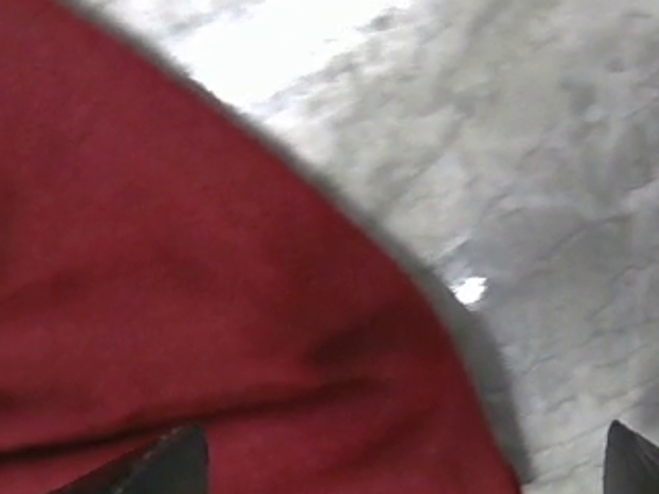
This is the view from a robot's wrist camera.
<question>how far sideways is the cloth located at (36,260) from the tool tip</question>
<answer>The lateral offset of the cloth located at (36,260) from the gripper fingertips is 80 mm left.</answer>
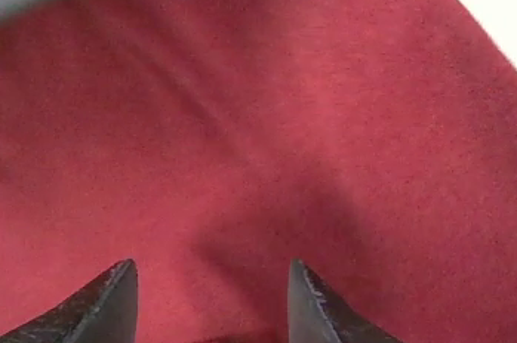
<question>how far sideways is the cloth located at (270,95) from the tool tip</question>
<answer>The lateral offset of the cloth located at (270,95) from the gripper fingertips is 15 mm right.</answer>
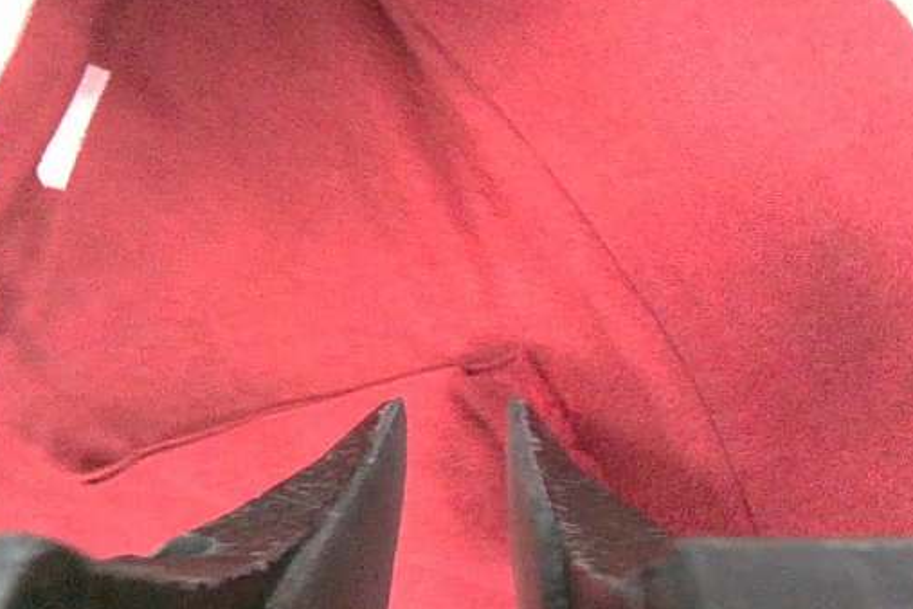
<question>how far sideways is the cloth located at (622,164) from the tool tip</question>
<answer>The lateral offset of the cloth located at (622,164) from the gripper fingertips is 35 mm right.</answer>
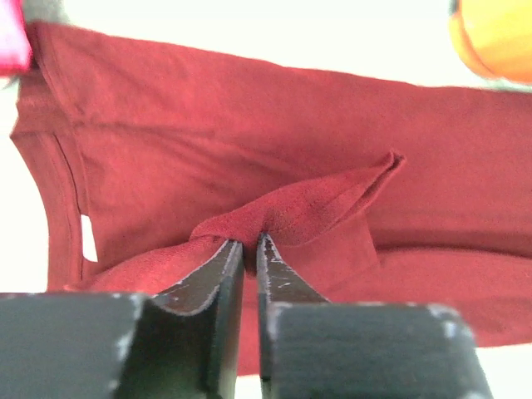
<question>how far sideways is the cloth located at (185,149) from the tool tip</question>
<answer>The lateral offset of the cloth located at (185,149) from the gripper fingertips is 56 mm left.</answer>
